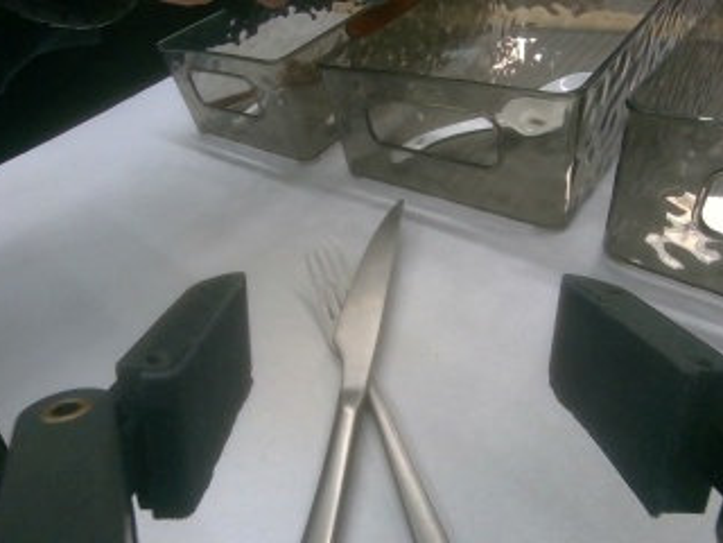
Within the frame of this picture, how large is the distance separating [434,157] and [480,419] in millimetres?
144

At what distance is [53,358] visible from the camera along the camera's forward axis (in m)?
0.265

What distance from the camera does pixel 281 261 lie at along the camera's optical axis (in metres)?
0.285

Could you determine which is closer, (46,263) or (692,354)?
(692,354)

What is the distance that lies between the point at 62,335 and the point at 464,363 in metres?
0.224

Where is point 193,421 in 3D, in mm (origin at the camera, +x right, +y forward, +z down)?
(-25, 71, 22)

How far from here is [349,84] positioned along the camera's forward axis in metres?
0.276

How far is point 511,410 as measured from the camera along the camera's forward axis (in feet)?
0.629

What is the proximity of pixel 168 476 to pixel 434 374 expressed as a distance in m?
0.153

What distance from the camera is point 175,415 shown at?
67 millimetres

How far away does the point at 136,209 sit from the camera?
0.361m

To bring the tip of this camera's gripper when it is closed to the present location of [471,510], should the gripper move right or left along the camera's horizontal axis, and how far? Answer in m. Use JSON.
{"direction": "right", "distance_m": 0.030}

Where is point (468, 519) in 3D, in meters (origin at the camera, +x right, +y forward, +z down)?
(0.036, 0.167, 0.084)

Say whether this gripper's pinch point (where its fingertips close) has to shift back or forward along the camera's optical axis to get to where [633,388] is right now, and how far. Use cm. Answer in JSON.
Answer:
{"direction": "back", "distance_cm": 3.5}

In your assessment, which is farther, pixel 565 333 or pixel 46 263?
pixel 46 263

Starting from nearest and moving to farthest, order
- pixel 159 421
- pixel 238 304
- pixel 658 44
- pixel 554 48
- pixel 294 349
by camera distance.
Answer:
pixel 159 421, pixel 238 304, pixel 294 349, pixel 658 44, pixel 554 48

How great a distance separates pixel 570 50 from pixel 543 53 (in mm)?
21

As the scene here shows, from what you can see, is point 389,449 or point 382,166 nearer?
point 389,449

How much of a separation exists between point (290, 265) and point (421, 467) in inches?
5.47

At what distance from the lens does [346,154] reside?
1.056 feet

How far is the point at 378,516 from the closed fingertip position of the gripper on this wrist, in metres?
0.100

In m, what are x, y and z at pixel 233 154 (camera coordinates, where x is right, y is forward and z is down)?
(-0.101, 0.389, -0.092)

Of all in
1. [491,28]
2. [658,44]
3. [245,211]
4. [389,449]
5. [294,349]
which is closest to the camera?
[389,449]

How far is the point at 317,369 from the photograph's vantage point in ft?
0.737

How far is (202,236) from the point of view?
12.56 inches

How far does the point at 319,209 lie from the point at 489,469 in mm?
191

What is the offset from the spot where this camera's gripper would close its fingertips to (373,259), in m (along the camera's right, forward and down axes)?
(-0.001, 0.137, -0.013)
